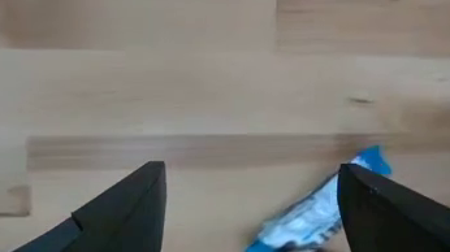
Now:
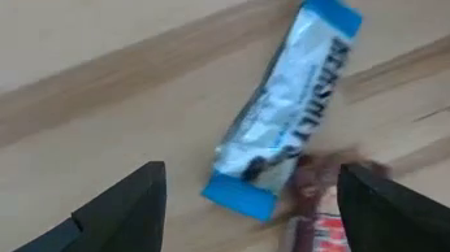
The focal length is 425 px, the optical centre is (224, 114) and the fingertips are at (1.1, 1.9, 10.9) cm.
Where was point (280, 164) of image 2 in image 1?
[303, 250]
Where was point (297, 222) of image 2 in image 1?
out of view
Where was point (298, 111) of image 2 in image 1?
[330, 221]
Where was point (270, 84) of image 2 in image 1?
[318, 195]
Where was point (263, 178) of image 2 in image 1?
out of view
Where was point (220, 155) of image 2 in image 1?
[265, 228]
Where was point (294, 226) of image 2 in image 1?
out of view
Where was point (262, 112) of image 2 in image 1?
[305, 212]
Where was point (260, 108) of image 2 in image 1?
[305, 209]
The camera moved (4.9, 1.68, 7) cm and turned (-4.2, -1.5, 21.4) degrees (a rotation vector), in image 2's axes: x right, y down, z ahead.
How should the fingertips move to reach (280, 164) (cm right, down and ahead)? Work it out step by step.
In image 1: (303, 250)
Lens distortion: small
Without the rotation = (303, 250) rotated by (4.2, 1.5, -21.4) degrees = (351, 178)
Parallax in x = 351 - 280 = 71 px
Pixels from centre = 351 - 224 = 127 px
Depth = (focal length * move right - pixels from centre * move ahead) / parallax = (425 * 4.9 - 127 * 7) / 71 = (2082.5 - 889) / 71 = 1193.5 / 71 = 16.8 cm
Right of the camera = (x - centre x) * depth / focal length = (280 - 224) * 16.8 / 425 = 2.2 cm
Down from the camera = (y - centre y) * depth / focal length = (164 - 114) * 16.8 / 425 = 2.0 cm
From the fingertips = (right, down, depth) - fingertips = (2.2, 2.0, 16.8) - (1.1, 1.9, 10.9) = (1.1, 0.1, 5.9) cm
Between the fingers? no
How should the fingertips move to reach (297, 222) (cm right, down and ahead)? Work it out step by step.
In image 1: out of view, so can't triangulate
Depth ≈ 17.6 cm
Right of the camera = (x - centre x) * depth / focal length = (297 - 224) * 17.6 / 425 = 3.0 cm
Down from the camera = (y - centre y) * depth / focal length = (222 - 114) * 17.6 / 425 = 4.5 cm
From the fingertips = (right, down, depth) - fingertips = (3.0, 4.5, 17.6) - (1.1, 1.9, 10.9) = (1.9, 2.6, 6.7) cm
Between the fingers? no
